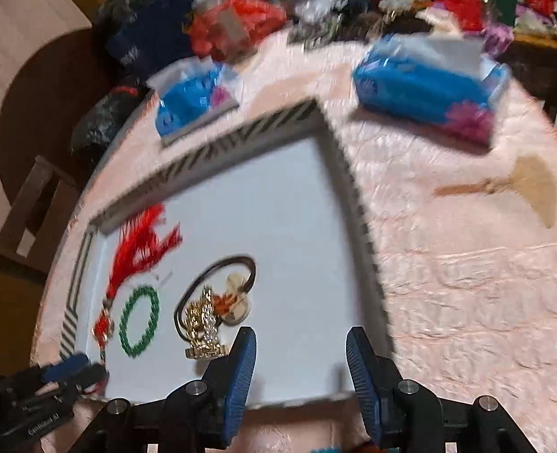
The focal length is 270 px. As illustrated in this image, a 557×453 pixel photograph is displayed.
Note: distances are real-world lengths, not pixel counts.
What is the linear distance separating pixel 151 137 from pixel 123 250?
0.271 meters

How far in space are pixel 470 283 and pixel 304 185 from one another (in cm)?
14.3

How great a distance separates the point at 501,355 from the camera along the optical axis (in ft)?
0.324

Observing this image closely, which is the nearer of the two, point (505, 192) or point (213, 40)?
point (505, 192)

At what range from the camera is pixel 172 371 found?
17.8 centimetres

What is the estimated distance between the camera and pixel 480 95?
5.68 inches

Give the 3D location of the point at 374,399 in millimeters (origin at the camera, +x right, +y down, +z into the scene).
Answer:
(28, 50, 66)

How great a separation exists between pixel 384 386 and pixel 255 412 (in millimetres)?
106

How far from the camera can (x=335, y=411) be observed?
12.3 centimetres

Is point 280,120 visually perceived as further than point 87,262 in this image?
No

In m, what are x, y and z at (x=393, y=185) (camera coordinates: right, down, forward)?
(0.084, -0.032, 0.187)

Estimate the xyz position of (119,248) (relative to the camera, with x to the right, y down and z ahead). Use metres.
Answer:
(-0.194, 0.021, 0.294)

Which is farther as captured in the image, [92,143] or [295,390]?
[92,143]

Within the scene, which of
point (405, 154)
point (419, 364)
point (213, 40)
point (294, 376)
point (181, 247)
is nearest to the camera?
point (419, 364)

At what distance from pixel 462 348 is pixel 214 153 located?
26.9cm

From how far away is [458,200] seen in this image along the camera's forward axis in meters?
0.159

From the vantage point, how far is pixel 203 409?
0.215 ft

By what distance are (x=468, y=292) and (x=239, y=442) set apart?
16.8cm

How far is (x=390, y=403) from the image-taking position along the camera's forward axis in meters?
0.064

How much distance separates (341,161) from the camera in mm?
204

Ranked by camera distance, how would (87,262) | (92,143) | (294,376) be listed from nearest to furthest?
(294,376) → (87,262) → (92,143)

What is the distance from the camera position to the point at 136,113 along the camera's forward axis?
68.0 centimetres

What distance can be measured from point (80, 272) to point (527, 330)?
0.427m
